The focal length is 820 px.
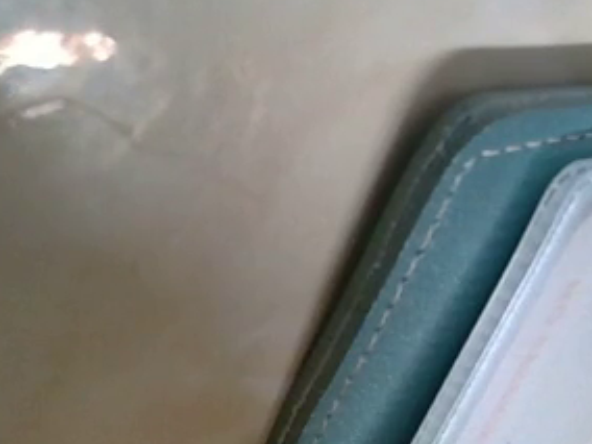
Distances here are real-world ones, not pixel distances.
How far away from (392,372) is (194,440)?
0.021 metres

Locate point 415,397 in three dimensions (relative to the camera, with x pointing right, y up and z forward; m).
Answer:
(0.012, -0.018, 0.083)

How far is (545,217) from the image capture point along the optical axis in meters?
0.073

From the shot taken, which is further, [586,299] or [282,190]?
[586,299]

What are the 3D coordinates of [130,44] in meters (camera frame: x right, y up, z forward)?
(-0.008, 0.008, 0.038)

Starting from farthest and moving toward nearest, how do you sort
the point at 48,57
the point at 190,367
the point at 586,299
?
the point at 586,299
the point at 190,367
the point at 48,57

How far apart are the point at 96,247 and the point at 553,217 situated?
1.73 inches

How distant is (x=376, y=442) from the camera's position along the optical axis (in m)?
0.084

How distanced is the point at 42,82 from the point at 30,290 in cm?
1.3

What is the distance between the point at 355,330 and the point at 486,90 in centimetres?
2.2

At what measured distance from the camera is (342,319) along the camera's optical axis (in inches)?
2.67

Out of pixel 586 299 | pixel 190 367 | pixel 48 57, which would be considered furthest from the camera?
pixel 586 299

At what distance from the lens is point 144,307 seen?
50mm

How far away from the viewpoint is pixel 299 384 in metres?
0.071

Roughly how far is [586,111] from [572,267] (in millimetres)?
17

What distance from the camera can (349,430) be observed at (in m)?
0.078

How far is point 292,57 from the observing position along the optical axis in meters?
0.045

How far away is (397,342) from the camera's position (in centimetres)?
7.3

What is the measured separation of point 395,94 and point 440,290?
0.079 feet

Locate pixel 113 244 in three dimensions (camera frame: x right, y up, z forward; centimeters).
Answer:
(-1.0, -0.1, 4.5)

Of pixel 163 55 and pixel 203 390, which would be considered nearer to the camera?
pixel 163 55

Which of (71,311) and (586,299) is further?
(586,299)

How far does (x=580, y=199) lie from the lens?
73 mm
